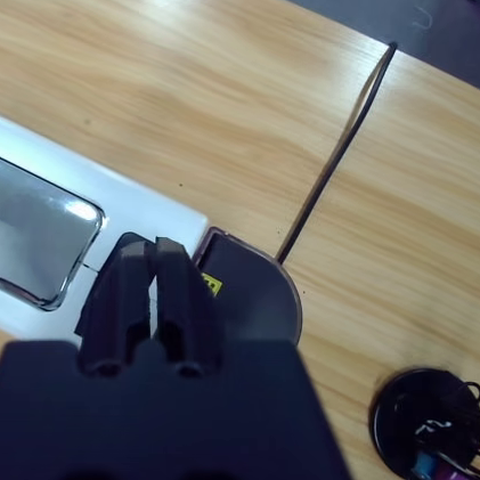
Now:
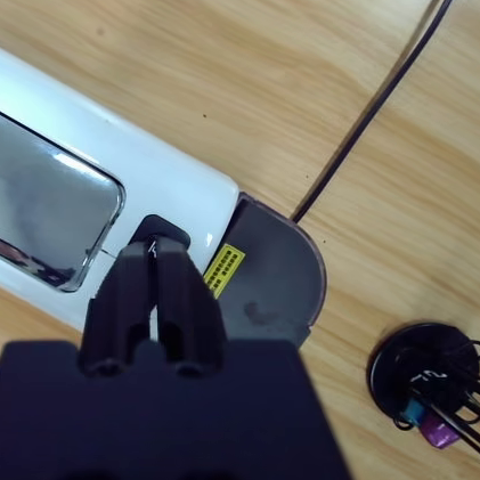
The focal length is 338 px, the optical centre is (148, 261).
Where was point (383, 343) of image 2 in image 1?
[380, 394]
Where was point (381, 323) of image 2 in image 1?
[373, 372]
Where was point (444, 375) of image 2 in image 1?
[448, 424]
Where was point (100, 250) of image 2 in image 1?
[82, 265]
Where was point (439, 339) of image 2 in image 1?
[434, 384]
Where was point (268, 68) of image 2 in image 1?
[232, 145]
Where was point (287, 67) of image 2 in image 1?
[249, 143]
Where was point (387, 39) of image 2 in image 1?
[330, 117]
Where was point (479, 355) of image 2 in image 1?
[477, 397]
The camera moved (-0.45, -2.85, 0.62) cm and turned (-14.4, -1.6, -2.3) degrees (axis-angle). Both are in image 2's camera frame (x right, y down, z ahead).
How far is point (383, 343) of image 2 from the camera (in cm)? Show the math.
Match in image 1: (380, 394)
Lens distortion: small
With the camera's turn undone = (380, 394) rotated by (14.4, 1.6, 2.3) degrees = (374, 313)
Parallax in y = 313 - 343 = -30 px
Pixels from centre = 313 - 261 = 52 px
Depth = (focal length * move down - pixels from centre * move ahead) / parallax = (338 * (-2.85) - 52 * 0.62) / (-30) = (-963.3 - 32.24) / (-30) = -995.54 / (-30) = 33.2 cm
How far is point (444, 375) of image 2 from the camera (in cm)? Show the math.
Match in image 1: (448, 424)
Lens distortion: too large to triangulate
Estimated depth ≈ 33.1 cm
